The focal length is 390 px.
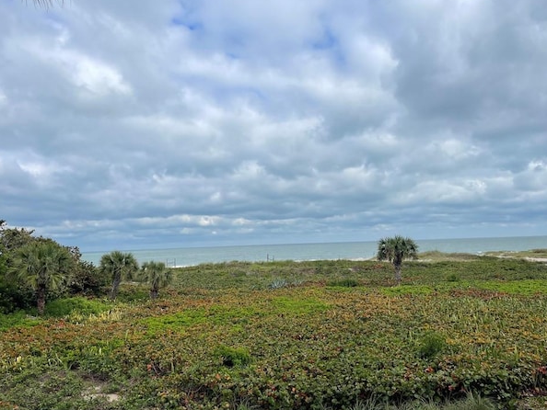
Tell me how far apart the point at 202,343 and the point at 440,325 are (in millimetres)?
5903

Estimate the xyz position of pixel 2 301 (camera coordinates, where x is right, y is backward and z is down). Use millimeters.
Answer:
(-10137, -14619, 3645)

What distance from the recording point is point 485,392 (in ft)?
19.0

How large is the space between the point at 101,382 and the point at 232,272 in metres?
27.6

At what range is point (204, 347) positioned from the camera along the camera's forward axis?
859 centimetres

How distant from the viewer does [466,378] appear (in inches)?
236

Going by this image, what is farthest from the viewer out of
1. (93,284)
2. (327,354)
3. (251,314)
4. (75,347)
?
(93,284)

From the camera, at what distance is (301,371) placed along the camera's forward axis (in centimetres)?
656

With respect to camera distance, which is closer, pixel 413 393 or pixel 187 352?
pixel 413 393

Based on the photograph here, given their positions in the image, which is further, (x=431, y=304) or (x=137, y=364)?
(x=431, y=304)

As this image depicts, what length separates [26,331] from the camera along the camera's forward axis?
11451 millimetres

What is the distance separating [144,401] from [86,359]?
318 centimetres

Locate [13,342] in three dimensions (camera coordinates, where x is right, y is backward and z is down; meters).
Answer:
(-6.71, -10.10, 3.56)

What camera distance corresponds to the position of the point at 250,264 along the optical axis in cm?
4463

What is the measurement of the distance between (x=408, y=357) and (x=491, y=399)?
1591 millimetres

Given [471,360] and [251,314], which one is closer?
[471,360]

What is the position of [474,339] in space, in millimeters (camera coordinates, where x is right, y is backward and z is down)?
(4157, -7969, 2794)

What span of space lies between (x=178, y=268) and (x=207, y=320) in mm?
30112

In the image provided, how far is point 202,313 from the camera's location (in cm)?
1363

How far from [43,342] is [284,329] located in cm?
610

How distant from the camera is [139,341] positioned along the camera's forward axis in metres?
9.60

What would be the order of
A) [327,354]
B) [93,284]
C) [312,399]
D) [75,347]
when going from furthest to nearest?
[93,284] > [75,347] > [327,354] > [312,399]

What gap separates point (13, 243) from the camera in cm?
1959
